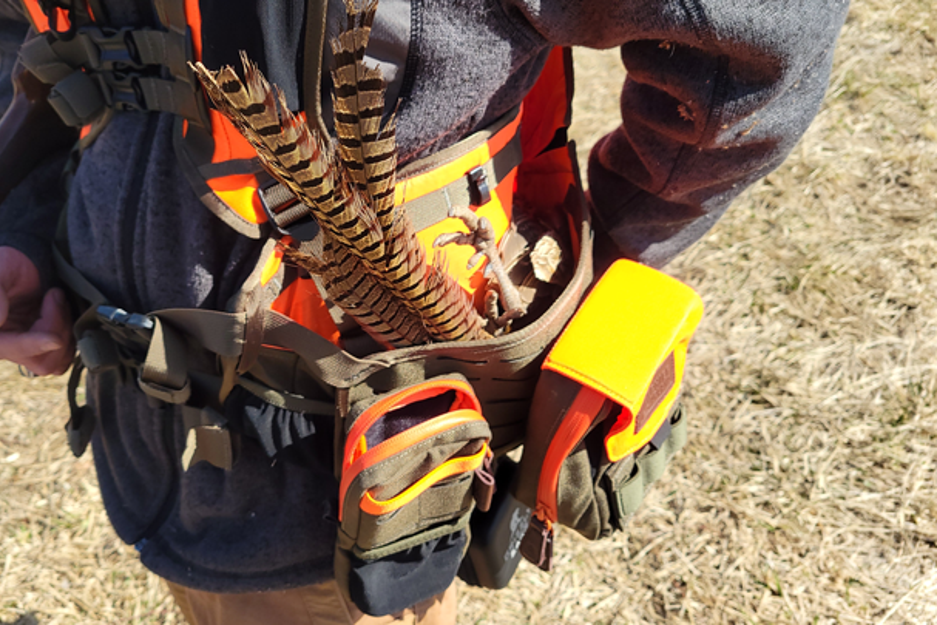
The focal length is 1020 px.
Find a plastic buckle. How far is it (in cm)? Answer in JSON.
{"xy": [110, 48], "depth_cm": 74.4}
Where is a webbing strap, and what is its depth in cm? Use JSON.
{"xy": [115, 73], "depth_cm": 75.9}
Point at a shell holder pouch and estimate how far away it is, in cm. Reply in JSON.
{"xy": [607, 406], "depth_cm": 78.1}
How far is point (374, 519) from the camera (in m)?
0.747
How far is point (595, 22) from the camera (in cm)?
68.7
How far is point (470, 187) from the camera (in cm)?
77.7
